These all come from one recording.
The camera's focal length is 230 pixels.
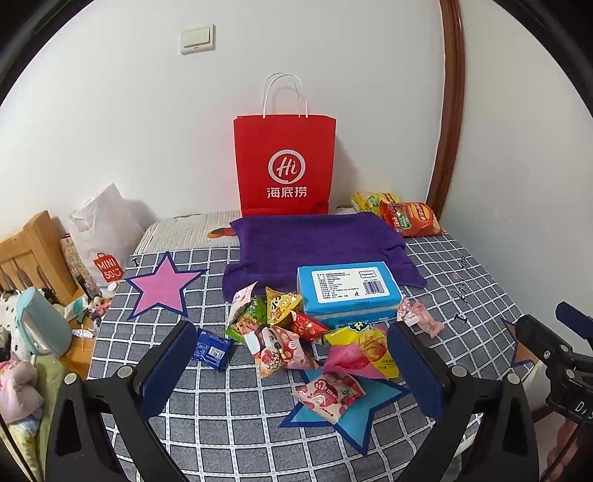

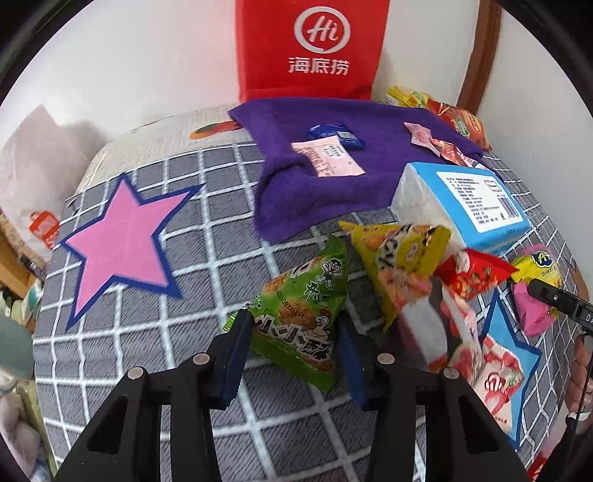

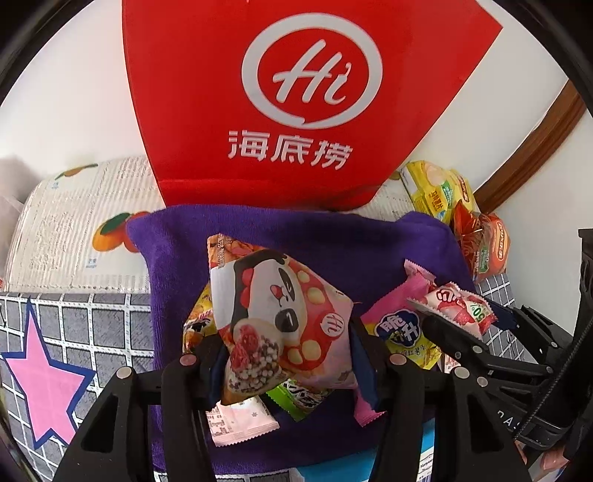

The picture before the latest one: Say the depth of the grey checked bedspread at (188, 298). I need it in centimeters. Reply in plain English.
Approximately 14.6 centimetres.
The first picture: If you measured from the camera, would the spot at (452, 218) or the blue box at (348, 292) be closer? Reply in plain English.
The blue box at (348, 292) is nearer the lens.
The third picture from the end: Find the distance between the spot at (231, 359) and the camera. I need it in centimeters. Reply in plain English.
I'd estimate 29.6 centimetres.
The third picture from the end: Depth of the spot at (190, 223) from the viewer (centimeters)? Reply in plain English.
Estimated at 58.6 centimetres.
